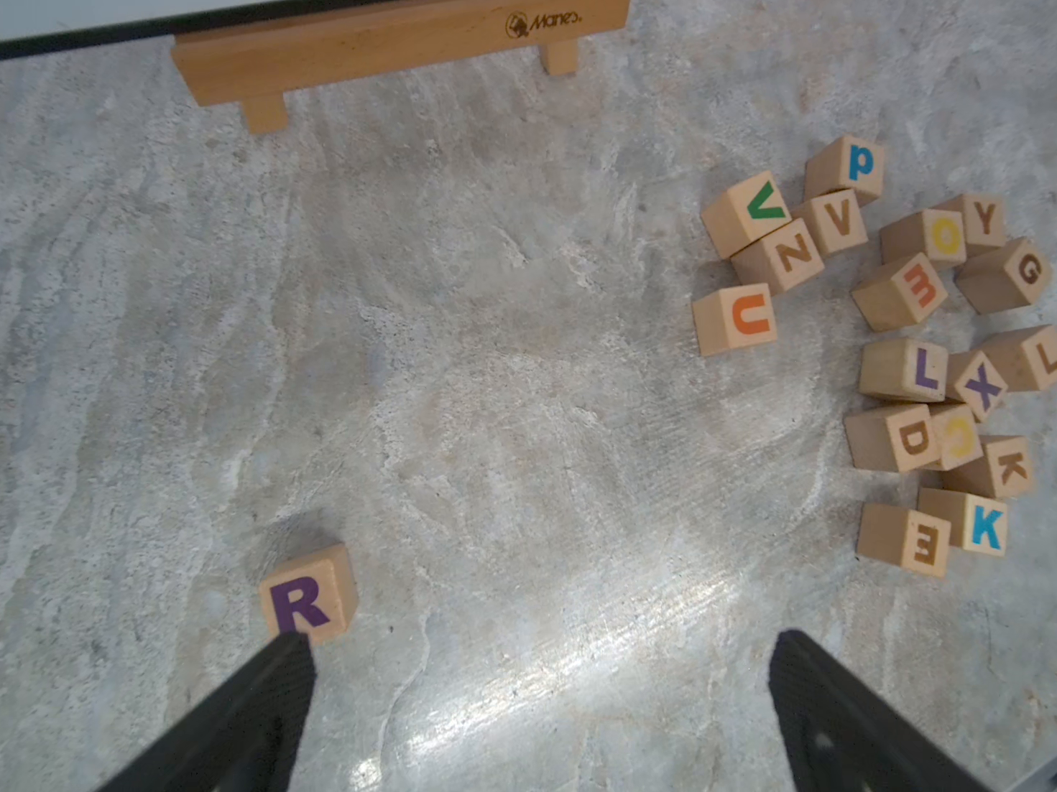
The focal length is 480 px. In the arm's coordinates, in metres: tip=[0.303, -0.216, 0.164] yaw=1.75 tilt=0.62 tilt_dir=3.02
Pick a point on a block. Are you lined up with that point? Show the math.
Block: pixel (307, 593)
Spot straight below the gripper: (483, 522)
Error right in the image ≈ -0.074 m
Error up in the image ≈ -0.020 m
Image right, in the arm's axes = (cos(yaw), sin(yaw)) = (cos(1.75), sin(1.75)) = (-0.178, 0.984)
Image up, in the arm's axes = (-sin(yaw), cos(yaw)) = (-0.984, -0.178)
Move = error right · image right + error up · image up = -0.074 · (-0.178, 0.984) + (-0.020) · (-0.984, -0.178) = (0.033, -0.069) m
New position = tip + move = (0.303, -0.216) + (0.033, -0.069) = (0.336, -0.285) m
Distance to move = √(0.033² + (-0.069)²) = 0.076 m
Lined up (within 0.02 m)? 0.076 ≥ 0.02, so no
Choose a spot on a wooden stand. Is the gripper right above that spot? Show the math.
Wooden stand: pixel (255, 60)
Spot straight below the gripper: (483, 522)
Error right in the image ≈ -0.095 m
Error up in the image ≈ 0.176 m
Image right, in the arm's axes = (cos(yaw), sin(yaw)) = (cos(1.75), sin(1.75)) = (-0.178, 0.984)
Image up, in the arm's axes = (-sin(yaw), cos(yaw)) = (-0.984, -0.178)
Move = error right · image right + error up · image up = -0.095 · (-0.178, 0.984) + 0.176 · (-0.984, -0.178) = (-0.156, -0.125) m
New position = tip + move = (0.303, -0.216) + (-0.156, -0.125) = (0.147, -0.341) m
Distance to move = √((-0.156)² + (-0.125)²) = 0.200 m
Lined up (within 0.02 m)? 0.200 ≥ 0.02, so no
